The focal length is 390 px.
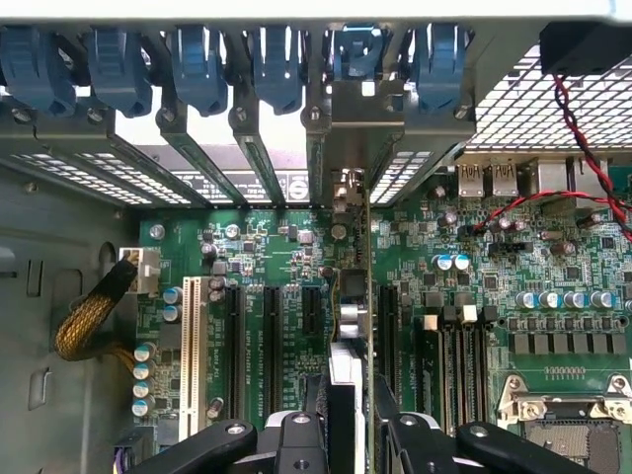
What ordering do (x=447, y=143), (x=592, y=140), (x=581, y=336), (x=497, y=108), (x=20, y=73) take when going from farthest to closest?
(x=581, y=336) → (x=592, y=140) → (x=497, y=108) → (x=447, y=143) → (x=20, y=73)

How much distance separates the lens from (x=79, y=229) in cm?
17.5

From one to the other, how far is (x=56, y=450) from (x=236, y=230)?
4.93 inches

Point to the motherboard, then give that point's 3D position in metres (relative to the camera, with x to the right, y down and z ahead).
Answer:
[553,257], at (0.132, 0.009, 0.214)

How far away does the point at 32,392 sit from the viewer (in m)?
0.145

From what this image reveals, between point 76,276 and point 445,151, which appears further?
point 76,276

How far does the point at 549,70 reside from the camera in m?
0.091

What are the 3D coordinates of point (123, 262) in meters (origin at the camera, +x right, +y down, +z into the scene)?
(-0.084, 0.009, 0.169)

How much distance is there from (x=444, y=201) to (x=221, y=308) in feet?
0.447

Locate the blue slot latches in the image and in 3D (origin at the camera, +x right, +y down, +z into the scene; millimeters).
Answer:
[202, 69], at (-27, -42, 93)

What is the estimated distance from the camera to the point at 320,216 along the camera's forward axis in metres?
0.217

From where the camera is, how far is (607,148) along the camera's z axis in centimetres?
18.1

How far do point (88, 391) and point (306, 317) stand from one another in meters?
0.109

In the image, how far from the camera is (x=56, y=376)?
158mm

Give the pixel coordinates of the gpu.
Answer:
[347,316]

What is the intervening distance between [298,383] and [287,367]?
10mm

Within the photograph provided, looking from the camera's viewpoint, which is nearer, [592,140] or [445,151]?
[445,151]

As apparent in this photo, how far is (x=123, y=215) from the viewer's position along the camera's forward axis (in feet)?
0.687

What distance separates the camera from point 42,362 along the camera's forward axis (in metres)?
0.151

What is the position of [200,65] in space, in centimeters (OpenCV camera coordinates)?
(-2.8, -4.2, 9.3)
